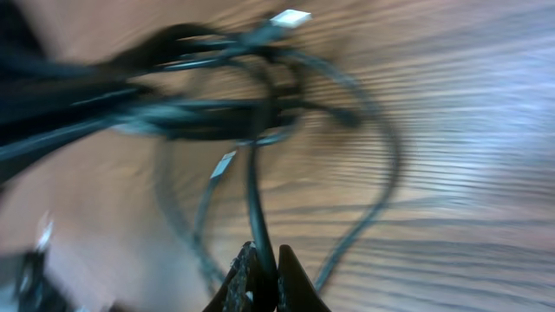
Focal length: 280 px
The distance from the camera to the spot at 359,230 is 181 mm.
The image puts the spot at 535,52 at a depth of 131 mm.
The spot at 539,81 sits 129 mm from the camera.
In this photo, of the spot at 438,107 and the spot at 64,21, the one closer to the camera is the spot at 438,107.
